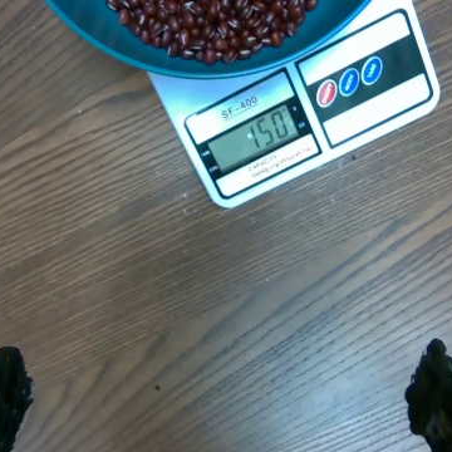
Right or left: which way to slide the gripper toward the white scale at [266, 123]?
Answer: Right.
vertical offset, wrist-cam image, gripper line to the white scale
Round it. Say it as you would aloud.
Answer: Up: two centimetres.
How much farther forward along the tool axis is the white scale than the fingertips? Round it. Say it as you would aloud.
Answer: Eighteen centimetres.
